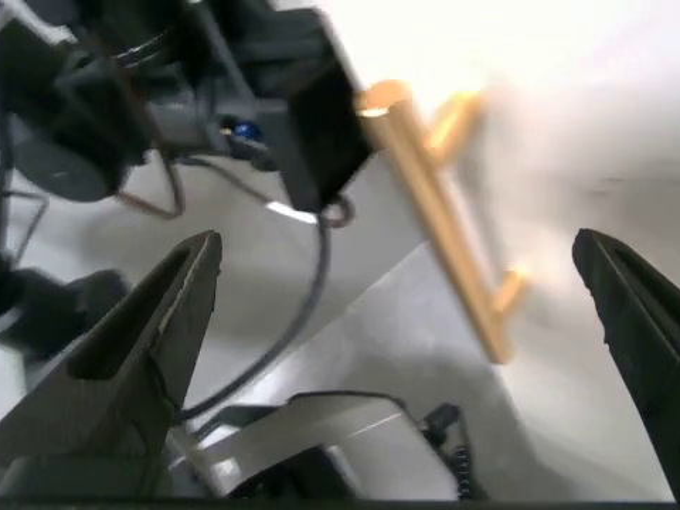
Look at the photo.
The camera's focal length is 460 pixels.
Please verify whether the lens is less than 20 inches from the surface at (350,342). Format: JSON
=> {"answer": false}
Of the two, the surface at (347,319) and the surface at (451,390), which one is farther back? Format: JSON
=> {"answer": "surface at (347,319)"}
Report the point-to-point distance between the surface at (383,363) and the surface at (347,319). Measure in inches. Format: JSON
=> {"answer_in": 5.0}
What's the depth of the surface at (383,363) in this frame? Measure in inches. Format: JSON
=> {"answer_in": 34.2}
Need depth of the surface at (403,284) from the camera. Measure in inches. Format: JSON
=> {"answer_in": 36.6}
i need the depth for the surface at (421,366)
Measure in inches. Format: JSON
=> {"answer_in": 32.6}
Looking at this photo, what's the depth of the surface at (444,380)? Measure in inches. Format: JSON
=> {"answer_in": 31.3}
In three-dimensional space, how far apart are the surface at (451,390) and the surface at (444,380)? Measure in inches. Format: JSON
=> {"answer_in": 0.8}
